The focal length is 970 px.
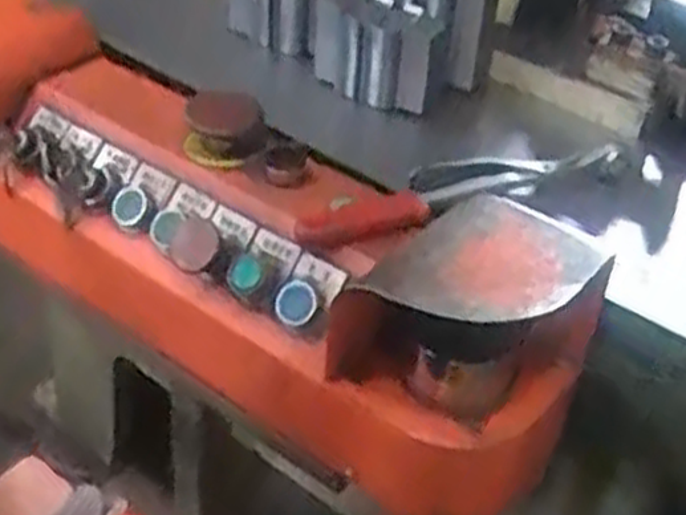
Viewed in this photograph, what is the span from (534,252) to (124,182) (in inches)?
11.90

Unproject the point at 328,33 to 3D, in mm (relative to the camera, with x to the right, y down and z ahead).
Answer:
(-11, -174, 747)

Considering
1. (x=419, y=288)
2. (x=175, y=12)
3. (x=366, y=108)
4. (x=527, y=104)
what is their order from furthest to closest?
(x=175, y=12), (x=527, y=104), (x=366, y=108), (x=419, y=288)

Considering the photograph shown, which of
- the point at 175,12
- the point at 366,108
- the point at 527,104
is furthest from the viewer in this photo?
the point at 175,12

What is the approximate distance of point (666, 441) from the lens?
69.6cm

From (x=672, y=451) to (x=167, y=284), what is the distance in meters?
0.38

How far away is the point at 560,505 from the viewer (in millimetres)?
862

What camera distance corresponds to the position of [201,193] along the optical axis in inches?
26.28

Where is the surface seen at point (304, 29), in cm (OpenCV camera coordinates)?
(-3.1, -18.1, 76.7)

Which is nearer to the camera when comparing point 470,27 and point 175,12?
point 470,27

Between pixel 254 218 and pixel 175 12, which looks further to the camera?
pixel 175 12

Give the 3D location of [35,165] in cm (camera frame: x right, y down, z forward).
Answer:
(-22.7, -6.8, 72.0)

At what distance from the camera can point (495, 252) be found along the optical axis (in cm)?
59.4

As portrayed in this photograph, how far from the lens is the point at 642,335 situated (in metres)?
0.60

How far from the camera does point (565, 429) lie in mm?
797

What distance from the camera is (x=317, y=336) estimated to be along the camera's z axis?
1.969 ft

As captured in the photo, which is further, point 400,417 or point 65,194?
point 65,194

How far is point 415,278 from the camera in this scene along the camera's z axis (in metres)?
0.57

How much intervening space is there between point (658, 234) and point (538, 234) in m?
0.12

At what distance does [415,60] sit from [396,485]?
1.051 feet

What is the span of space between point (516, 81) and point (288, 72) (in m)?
0.19

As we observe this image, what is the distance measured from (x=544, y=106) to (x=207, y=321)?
0.34 meters

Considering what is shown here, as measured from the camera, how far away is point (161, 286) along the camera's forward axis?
2.227ft
